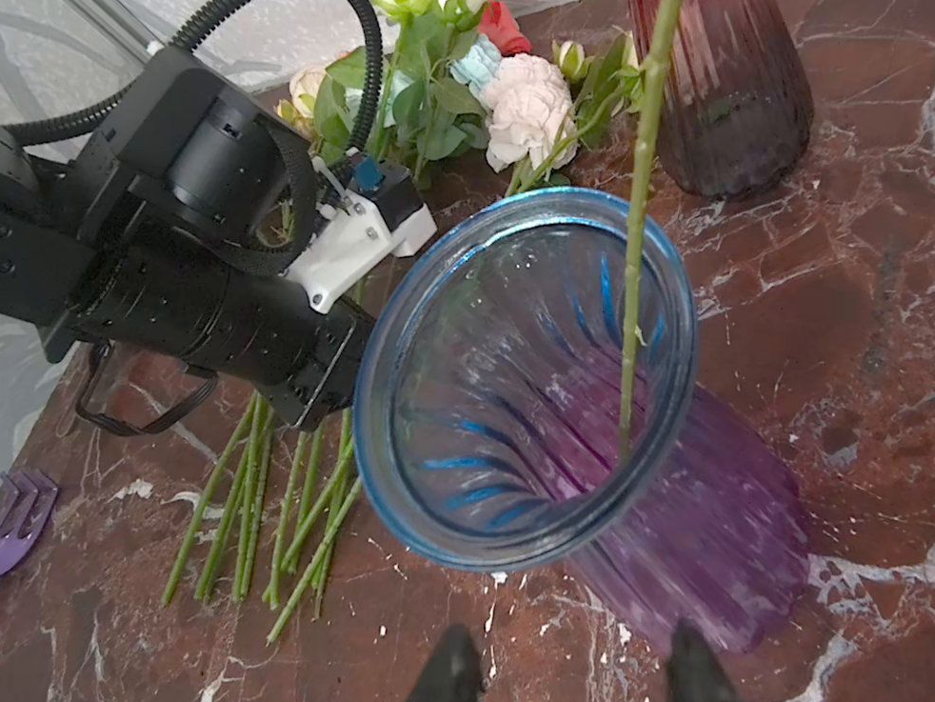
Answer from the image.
[request] How deep is the red vase relative to the fingertips, in the gripper's pointing direction? Roughly is fine. Reply in plain English.
[reply] About 0.31 m.
[request] Left or right of the claw is the red vase? Reply in plain English.
[reply] Right!
